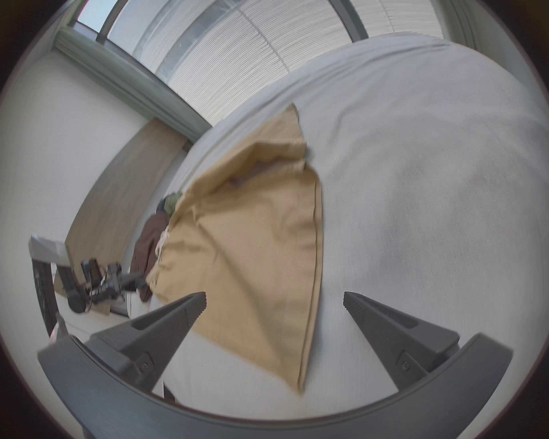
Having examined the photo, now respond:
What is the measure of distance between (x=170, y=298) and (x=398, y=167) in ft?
1.39

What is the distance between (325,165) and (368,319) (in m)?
0.17

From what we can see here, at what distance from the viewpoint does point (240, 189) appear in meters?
0.24

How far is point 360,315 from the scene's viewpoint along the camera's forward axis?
68 mm

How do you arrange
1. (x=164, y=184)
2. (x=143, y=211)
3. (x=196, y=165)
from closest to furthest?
(x=196, y=165), (x=143, y=211), (x=164, y=184)

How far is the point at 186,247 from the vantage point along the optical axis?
29.2 cm

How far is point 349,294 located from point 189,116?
4.965 feet

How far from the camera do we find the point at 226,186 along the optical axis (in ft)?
0.85

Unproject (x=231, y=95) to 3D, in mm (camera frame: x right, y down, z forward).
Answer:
(-345, -1001, 957)

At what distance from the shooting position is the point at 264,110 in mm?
435

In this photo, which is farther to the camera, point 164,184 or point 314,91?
point 164,184

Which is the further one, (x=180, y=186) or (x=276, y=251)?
(x=180, y=186)

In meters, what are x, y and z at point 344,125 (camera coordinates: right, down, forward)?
(0.103, -0.139, 0.183)

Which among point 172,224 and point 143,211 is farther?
point 143,211

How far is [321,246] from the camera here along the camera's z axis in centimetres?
13.4

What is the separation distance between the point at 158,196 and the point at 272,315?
1.21 m

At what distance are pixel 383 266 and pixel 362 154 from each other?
0.12 meters

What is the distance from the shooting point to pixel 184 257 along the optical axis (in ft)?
0.97

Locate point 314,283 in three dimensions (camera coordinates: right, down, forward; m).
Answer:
(0.035, 0.056, 0.122)

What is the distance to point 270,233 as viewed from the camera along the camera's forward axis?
0.18 m

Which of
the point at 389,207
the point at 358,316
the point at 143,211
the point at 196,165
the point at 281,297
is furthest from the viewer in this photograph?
the point at 143,211

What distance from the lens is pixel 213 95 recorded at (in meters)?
0.94

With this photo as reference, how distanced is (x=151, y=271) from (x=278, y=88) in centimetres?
85.4
